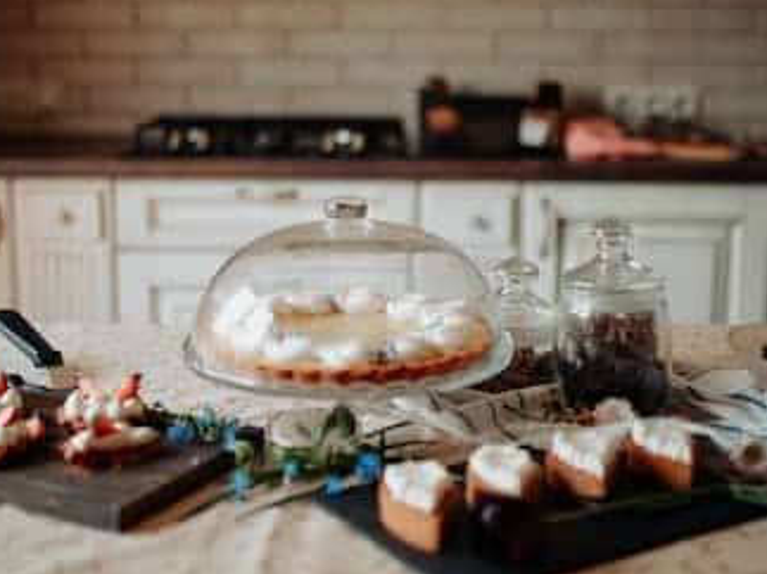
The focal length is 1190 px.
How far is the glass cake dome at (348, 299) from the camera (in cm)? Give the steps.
Opposite edges: (184, 343), (512, 343)
Real size: about 36.2 cm
Size in pixels = 512 - 184 = 328 px
Depth = focal length * real size / size in pixels = 1190 * 36.2 / 328 = 131.3 cm
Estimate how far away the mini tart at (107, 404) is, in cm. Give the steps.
Opposite edges: (56, 416), (147, 405)
Real size: about 9.3 cm
Size in pixels = sqrt((147 - 56)^2 + (416 - 405)^2) = 92 px
Depth = focal length * real size / size in pixels = 1190 * 9.3 / 92 = 120.3 cm
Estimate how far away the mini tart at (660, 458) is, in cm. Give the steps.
Opposite edges: (672, 417), (673, 489)
Real size: about 6.7 cm
Size in pixels = sqrt((673 - 672)^2 + (489 - 417)^2) = 72 px
Depth = focal length * real size / size in pixels = 1190 * 6.7 / 72 = 110.7 cm
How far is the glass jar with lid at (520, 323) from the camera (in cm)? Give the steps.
Opposite edges: (527, 260), (517, 389)
Real size: about 15.9 cm
Size in pixels = sqrt((527 - 517)^2 + (389 - 260)^2) = 129 px
Depth = focal length * real size / size in pixels = 1190 * 15.9 / 129 = 146.7 cm
